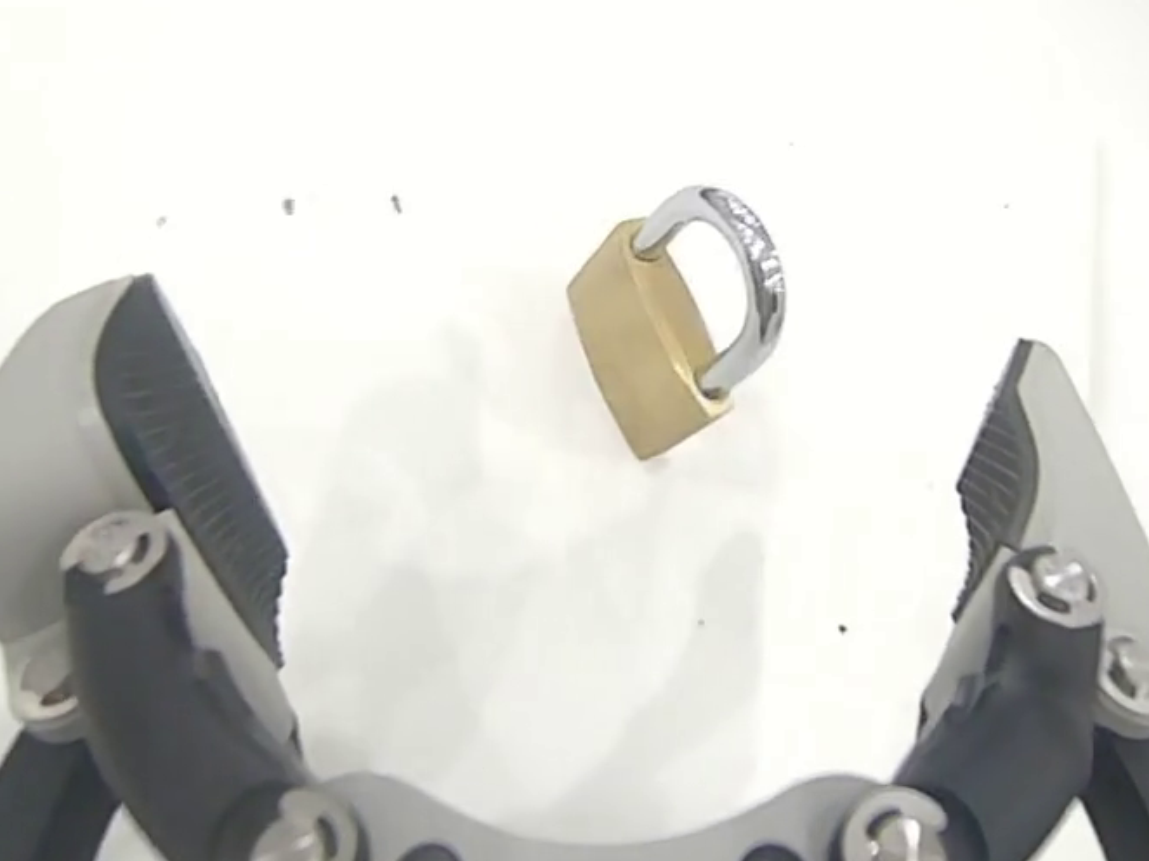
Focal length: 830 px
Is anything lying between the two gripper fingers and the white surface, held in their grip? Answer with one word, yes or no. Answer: No
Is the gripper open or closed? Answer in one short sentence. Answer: The gripper is open.
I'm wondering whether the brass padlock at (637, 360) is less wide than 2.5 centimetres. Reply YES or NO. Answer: NO.
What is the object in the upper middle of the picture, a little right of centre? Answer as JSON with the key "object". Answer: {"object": "padlock"}
